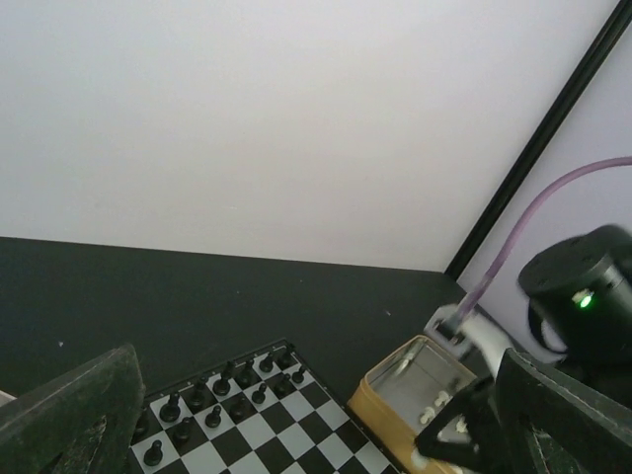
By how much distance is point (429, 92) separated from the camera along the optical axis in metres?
0.70

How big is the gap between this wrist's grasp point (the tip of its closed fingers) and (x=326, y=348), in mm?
499

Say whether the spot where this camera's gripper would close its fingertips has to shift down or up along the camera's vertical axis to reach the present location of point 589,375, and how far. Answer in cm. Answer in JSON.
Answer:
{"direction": "down", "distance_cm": 5.3}

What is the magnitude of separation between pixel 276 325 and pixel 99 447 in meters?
0.51

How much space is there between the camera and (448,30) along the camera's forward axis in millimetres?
649

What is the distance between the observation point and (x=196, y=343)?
1.620 feet

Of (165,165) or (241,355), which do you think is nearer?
(241,355)

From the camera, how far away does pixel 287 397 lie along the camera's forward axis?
1.487 feet

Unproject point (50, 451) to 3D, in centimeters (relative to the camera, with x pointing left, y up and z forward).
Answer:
(4.6, -3.6, 6.6)

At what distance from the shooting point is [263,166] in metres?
0.65

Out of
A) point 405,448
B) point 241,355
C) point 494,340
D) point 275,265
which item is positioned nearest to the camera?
point 494,340

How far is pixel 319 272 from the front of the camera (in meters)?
0.77

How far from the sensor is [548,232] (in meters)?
0.85

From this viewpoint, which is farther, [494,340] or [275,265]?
[275,265]

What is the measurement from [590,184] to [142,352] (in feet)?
2.88

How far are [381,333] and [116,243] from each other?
464 mm

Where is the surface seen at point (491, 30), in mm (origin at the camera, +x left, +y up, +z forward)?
(-309, 373, 683)

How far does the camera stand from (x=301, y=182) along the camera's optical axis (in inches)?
27.64

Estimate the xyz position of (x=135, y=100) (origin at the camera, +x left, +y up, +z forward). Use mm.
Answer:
(247, 188, 520)

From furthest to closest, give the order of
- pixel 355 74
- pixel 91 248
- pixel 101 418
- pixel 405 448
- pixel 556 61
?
pixel 556 61, pixel 355 74, pixel 91 248, pixel 405 448, pixel 101 418

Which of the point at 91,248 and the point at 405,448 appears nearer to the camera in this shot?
the point at 405,448

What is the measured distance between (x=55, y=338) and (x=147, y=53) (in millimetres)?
364

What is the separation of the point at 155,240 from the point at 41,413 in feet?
2.06

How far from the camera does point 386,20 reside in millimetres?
596

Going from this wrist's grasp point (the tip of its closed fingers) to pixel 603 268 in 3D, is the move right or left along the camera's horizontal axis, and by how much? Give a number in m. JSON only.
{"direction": "right", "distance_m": 0.155}

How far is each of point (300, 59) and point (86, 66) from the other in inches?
11.29

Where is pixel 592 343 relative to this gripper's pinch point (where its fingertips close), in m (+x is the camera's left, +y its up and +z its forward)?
(-0.156, -0.027, 0.124)
